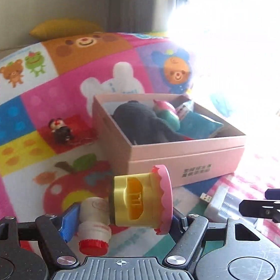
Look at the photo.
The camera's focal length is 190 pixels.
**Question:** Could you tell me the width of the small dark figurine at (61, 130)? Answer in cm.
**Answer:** about 3.0 centimeters

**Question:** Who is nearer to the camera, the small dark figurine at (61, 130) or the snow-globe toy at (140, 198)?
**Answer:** the snow-globe toy

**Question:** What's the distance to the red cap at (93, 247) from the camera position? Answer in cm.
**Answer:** about 10.9 centimeters

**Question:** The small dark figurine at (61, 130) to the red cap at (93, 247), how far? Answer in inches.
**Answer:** about 9.1 inches

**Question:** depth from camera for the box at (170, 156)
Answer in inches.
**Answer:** about 7.9 inches

